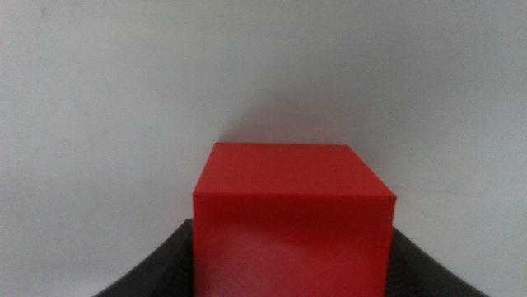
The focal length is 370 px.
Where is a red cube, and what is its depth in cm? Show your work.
Position in the image: (295, 203)
Edge pixels: (193, 219), (392, 219)
Apparent size = 392 - 193 = 199 px
Real size ≈ 5.0 cm
Depth = focal length * real size / apparent size = 370 * 5.0 / 199 = 9.3 cm
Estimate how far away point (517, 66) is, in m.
0.140
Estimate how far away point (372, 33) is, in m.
0.134
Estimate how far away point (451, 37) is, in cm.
13.6
